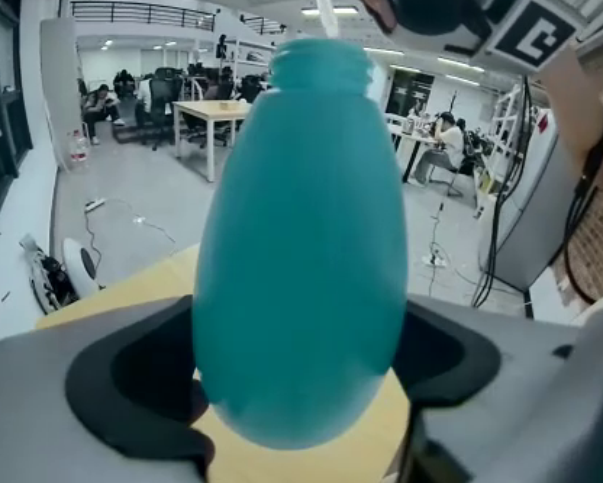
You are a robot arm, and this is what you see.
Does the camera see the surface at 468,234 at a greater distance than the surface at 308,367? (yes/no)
yes

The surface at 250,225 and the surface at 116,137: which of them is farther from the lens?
the surface at 116,137

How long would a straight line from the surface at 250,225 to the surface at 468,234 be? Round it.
3.08 metres

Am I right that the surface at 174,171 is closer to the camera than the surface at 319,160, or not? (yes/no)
no

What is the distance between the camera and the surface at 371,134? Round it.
0.07 metres

